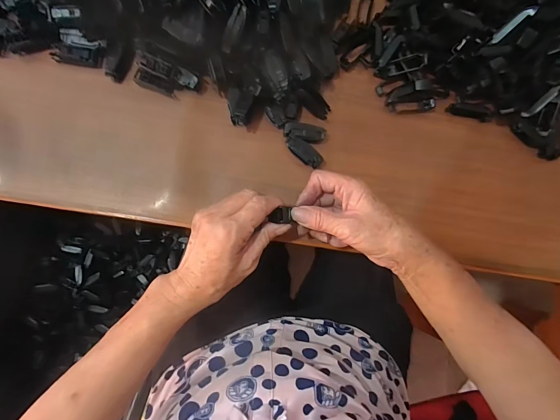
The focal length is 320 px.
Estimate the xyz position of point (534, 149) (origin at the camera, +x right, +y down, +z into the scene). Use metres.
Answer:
(0.328, -0.078, 0.416)

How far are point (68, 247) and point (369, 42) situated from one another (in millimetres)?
831

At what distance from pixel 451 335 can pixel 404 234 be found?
0.110 meters

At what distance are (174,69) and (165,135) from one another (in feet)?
0.241

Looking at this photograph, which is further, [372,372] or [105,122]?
[372,372]

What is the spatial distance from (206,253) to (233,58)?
218 millimetres

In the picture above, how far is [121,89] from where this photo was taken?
0.372 metres

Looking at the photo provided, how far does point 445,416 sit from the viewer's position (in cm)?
69.3

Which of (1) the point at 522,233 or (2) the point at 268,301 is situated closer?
(1) the point at 522,233

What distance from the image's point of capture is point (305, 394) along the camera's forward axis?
1.038 feet

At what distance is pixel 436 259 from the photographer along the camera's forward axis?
287 mm

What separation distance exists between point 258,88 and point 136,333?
26.6 cm

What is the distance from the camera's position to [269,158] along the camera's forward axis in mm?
376

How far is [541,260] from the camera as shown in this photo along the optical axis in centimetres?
45.2

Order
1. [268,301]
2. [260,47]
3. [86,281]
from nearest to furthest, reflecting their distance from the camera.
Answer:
[260,47], [268,301], [86,281]

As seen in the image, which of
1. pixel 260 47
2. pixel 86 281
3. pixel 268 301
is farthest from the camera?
pixel 86 281

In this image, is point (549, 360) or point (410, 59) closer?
point (549, 360)

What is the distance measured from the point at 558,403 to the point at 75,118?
0.551 m

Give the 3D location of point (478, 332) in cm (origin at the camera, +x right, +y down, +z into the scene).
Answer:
(17.7, 10.9, 29.0)

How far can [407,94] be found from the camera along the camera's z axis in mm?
391

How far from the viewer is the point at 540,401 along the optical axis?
282 mm

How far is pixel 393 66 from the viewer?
399 mm

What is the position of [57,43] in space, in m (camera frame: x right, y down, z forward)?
(-0.249, -0.186, 0.353)
